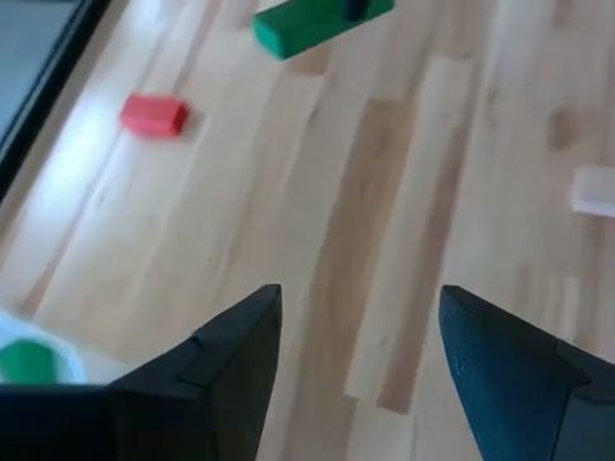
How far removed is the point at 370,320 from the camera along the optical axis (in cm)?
28.6

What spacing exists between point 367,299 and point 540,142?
0.567 feet

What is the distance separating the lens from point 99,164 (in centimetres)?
39.8

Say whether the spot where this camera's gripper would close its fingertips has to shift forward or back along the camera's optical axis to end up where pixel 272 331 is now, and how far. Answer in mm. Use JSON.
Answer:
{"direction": "back", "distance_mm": 20}

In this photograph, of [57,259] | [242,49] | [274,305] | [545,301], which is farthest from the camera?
[242,49]

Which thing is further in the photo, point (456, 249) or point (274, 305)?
point (456, 249)

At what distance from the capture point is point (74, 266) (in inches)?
14.34

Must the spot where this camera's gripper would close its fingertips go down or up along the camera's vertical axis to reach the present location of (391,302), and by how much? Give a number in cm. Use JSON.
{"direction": "down", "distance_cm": 3.0}

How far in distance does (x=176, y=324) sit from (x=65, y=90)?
29.2cm

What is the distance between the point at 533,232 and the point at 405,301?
0.330 feet

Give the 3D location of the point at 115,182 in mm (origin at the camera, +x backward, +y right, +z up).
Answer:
(-385, -173, 44)

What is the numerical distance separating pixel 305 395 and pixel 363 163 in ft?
0.584

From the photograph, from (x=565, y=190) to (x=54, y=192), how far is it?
435mm

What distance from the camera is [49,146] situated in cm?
42.2

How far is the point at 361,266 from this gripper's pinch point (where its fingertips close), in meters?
0.194

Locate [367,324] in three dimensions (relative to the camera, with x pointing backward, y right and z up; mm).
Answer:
(-286, 42, -65)

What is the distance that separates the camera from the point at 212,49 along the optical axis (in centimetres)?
41.3

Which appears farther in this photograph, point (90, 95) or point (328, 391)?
point (90, 95)

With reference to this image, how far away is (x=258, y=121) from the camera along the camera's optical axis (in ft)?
1.212

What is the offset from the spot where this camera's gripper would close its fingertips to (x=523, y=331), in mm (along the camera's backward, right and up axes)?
(31, 26, 1)

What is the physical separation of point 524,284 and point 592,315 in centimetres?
4.3

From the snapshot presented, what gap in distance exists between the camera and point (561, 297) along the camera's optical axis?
10.22 inches

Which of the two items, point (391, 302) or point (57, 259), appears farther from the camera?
point (57, 259)

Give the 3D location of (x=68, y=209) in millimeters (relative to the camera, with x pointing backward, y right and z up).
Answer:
(-388, -217, 19)

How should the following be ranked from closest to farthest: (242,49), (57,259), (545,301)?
(545,301) → (57,259) → (242,49)

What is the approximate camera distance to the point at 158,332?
324 millimetres

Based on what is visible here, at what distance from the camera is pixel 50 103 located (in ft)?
1.436
